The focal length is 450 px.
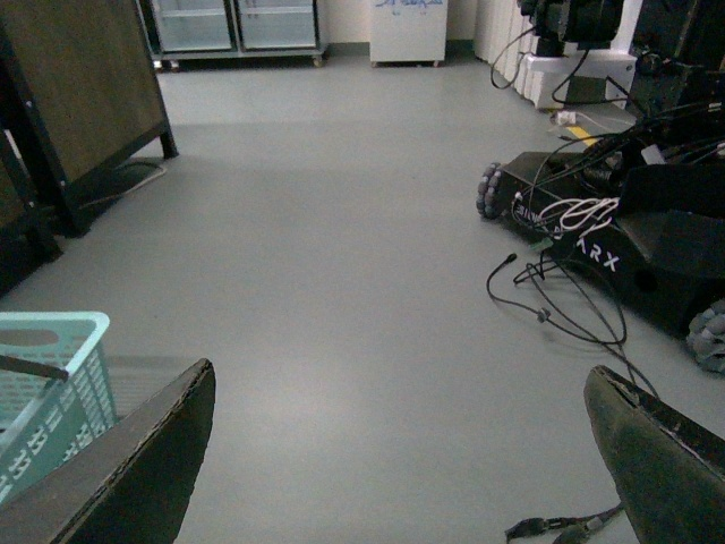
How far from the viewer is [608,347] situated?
31.44 inches

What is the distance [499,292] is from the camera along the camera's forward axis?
95.7cm

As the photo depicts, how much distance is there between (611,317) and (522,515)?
0.46m

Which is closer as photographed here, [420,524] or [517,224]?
[420,524]

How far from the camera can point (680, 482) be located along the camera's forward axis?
74 millimetres

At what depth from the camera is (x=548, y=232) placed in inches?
38.96

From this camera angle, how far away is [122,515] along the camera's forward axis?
0.223 ft

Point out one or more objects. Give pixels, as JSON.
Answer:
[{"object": "basket", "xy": [82, 394]}]

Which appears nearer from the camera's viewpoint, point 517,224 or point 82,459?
point 82,459

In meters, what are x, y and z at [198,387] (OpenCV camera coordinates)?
(-0.033, 0.022, 0.090)

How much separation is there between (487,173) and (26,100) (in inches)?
45.43

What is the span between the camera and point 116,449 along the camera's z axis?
71 millimetres

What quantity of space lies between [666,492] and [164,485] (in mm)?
87

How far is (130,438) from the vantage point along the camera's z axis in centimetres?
7.3

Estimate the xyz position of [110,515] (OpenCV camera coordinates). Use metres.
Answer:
(-0.037, 0.035, 0.065)

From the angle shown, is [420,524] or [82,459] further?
[420,524]

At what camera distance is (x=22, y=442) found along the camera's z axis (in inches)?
18.63

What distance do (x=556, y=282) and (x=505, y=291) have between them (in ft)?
0.40
